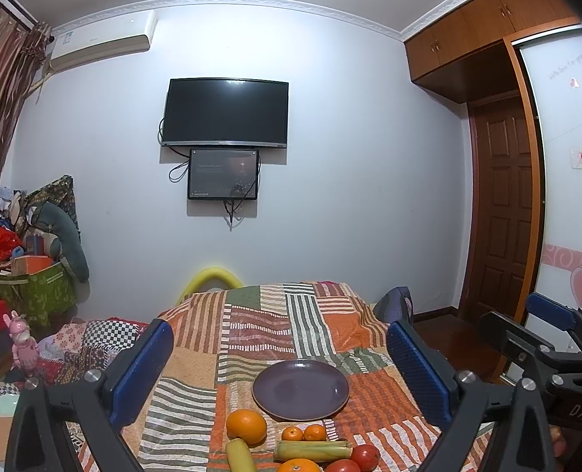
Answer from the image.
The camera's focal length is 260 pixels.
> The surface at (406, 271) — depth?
187.4 centimeters
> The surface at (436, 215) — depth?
189.6 centimeters
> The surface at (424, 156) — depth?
179.4 centimeters
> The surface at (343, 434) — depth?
32.5 centimeters
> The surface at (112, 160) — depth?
123.9 centimeters
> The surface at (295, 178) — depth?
155.2 centimeters
